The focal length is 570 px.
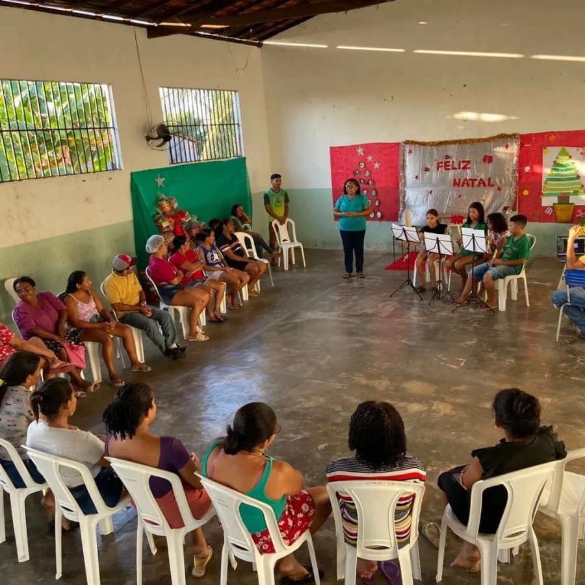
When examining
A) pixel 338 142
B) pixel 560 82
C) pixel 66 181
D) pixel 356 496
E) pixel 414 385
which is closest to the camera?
pixel 356 496

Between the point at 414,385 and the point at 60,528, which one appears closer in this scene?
the point at 60,528

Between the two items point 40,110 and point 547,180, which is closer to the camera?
point 40,110

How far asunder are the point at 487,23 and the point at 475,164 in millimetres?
1842

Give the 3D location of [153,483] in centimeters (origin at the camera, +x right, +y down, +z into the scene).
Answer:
(-55, 76, 228)

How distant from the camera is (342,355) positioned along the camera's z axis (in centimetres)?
497

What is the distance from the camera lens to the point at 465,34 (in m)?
7.68

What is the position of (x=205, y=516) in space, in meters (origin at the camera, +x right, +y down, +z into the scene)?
(-0.37, 0.94, 2.40)

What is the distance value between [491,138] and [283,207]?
123 inches

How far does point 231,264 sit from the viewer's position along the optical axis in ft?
22.9

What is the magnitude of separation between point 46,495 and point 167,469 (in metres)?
1.18

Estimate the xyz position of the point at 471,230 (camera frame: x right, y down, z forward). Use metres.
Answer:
(1.83, -0.63, 5.82)

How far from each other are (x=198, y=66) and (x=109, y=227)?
2.85 metres

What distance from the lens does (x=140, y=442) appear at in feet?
7.66

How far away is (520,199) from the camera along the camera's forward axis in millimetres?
8016

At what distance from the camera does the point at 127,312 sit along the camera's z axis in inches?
201

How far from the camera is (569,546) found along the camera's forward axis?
2230 millimetres

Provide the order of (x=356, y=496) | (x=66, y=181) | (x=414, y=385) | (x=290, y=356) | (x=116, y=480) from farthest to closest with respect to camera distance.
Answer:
(x=66, y=181) > (x=290, y=356) > (x=414, y=385) > (x=116, y=480) > (x=356, y=496)

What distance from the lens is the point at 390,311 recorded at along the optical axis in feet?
19.9

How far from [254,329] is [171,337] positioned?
38.0 inches

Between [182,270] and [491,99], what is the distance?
493 cm

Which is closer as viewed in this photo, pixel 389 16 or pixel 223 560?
pixel 223 560

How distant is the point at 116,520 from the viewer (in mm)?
2963
